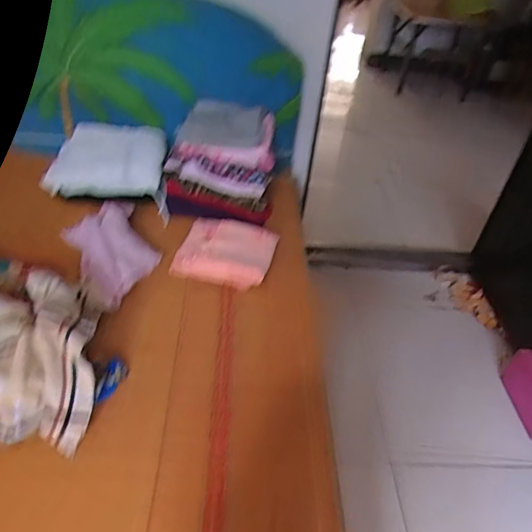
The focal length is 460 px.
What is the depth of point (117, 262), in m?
0.893
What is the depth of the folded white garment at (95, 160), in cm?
105.0
